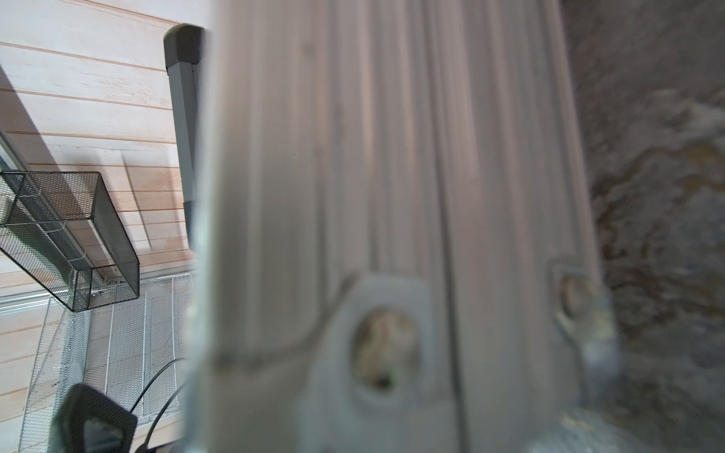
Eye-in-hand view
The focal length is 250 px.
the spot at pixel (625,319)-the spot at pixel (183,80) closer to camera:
The spot at pixel (625,319)
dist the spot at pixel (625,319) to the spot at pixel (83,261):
0.927 m
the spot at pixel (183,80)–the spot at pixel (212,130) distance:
0.243 m
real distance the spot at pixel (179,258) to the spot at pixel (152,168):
0.348 m
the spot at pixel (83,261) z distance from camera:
0.632 m
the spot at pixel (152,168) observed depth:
0.569 m
